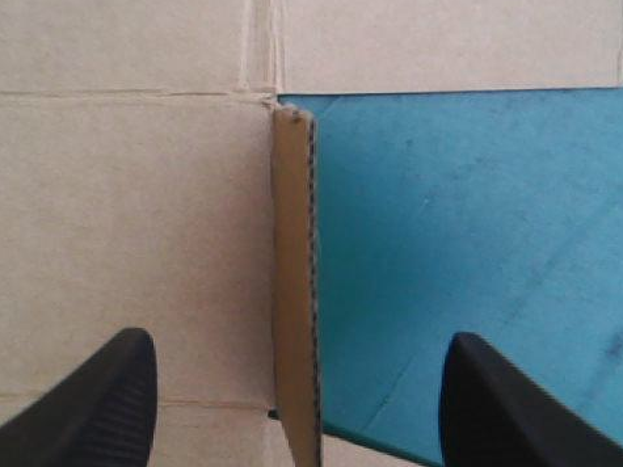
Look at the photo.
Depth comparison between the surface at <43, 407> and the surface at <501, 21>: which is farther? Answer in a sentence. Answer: The surface at <501, 21>, it's more distant.
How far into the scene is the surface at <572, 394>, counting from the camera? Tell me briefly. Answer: Looks like 20.8 centimetres.
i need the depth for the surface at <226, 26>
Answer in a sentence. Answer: I'd say 20.1 centimetres.
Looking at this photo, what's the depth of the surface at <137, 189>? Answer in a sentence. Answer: It's roughly 20.8 centimetres from the lens.
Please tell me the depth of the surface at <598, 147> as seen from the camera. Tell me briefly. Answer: About 20.0 centimetres.
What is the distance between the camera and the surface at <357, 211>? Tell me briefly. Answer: Depth: 20.6 centimetres.
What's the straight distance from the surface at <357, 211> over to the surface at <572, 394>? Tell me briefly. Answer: Roughly 8.7 centimetres in a straight line.
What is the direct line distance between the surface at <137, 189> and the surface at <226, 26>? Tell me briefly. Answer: Around 5.9 centimetres, point to point.
